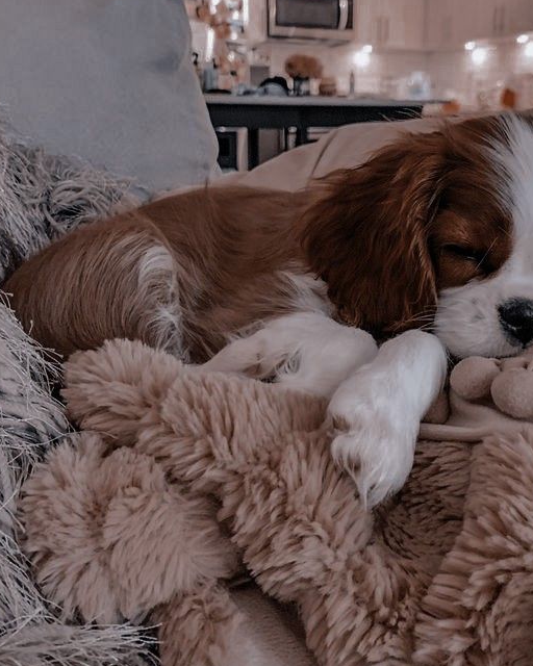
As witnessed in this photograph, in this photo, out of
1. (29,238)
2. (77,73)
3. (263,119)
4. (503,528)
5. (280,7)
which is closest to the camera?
(503,528)

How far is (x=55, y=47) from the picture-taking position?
1.87 metres

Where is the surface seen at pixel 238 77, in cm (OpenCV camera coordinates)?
(-27, -254, 747)

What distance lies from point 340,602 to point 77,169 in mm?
1275

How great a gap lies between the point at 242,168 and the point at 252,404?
13.1ft

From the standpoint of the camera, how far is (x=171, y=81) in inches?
82.8

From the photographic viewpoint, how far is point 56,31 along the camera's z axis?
189cm

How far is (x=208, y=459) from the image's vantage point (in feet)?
2.53

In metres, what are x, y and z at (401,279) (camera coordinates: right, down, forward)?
(0.19, -0.08, 1.09)

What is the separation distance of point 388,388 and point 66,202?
98cm

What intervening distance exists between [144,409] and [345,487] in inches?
9.3

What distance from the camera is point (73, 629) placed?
2.28ft

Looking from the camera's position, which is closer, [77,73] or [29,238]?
[29,238]

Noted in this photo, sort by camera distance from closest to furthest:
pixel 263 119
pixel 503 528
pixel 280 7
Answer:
pixel 503 528, pixel 263 119, pixel 280 7

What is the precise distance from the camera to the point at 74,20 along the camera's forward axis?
1.93m

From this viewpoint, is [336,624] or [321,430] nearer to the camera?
[336,624]

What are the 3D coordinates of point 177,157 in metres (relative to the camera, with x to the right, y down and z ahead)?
(-0.24, -0.48, 2.06)

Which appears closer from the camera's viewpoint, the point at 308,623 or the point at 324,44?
the point at 308,623

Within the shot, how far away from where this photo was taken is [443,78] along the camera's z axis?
30.3ft

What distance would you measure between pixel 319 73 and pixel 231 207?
6.72m

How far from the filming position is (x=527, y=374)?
0.79 meters

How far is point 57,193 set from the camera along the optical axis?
1.57 meters

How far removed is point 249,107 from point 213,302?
2.86m
